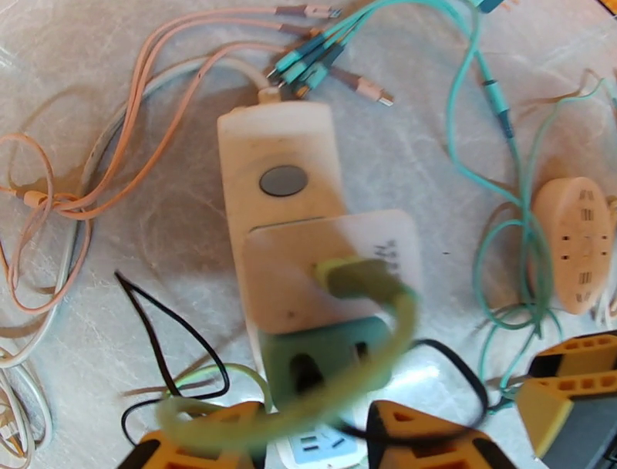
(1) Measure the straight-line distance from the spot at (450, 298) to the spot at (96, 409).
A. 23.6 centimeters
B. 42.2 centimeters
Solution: A.
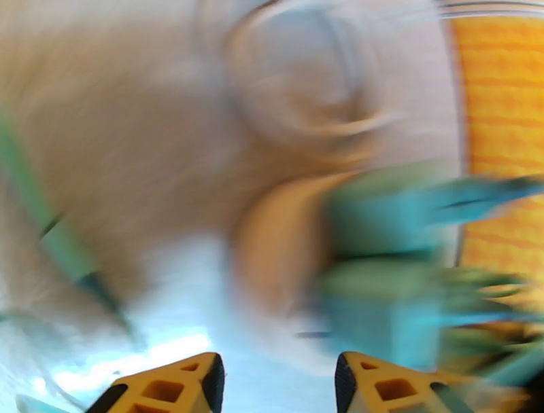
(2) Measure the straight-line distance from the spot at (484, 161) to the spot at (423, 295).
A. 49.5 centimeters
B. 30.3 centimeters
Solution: A.
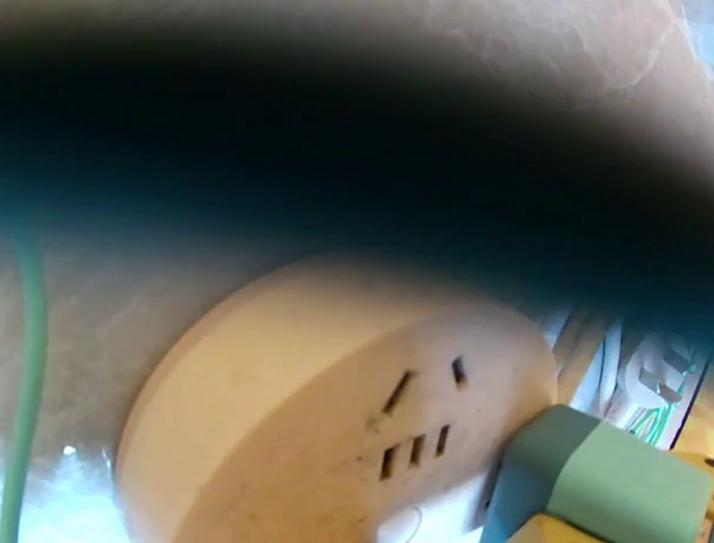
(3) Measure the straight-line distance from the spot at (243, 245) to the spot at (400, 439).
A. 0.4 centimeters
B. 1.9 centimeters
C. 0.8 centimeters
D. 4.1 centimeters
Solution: D.
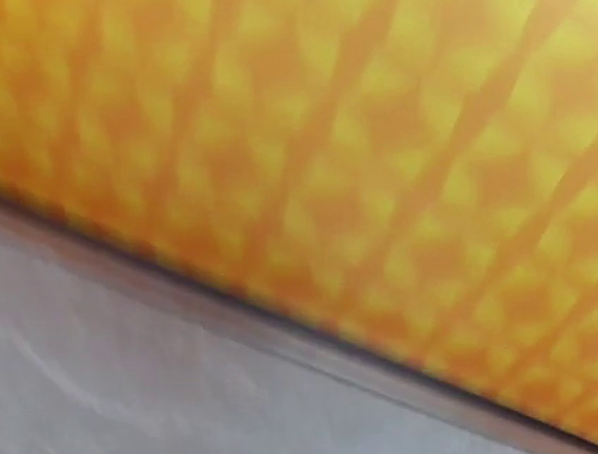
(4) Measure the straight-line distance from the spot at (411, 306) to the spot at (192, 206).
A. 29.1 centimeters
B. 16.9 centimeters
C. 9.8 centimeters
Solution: B.
